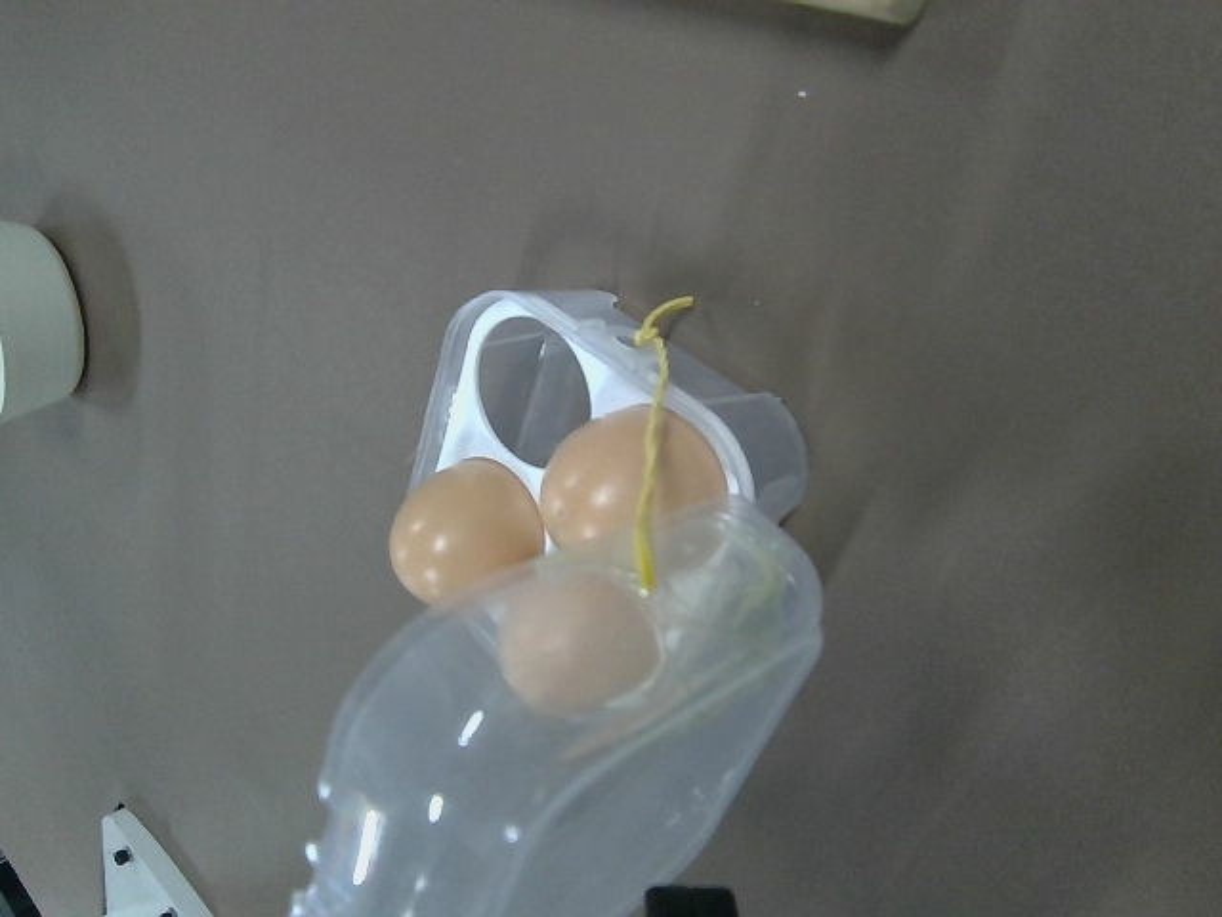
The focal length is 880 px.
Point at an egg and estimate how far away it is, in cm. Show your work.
Location: (468, 524)
Edges: (391, 560), (530, 493)
Span in the image = √((530 - 391)² + (560 - 493)²) = 154 px
True span ≈ 4.3 cm
Distance = focal length · true span / span in the image = 880 · 4.3 / 154 = 24.6 cm
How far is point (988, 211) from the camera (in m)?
0.187
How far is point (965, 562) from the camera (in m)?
0.206
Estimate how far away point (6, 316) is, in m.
0.448
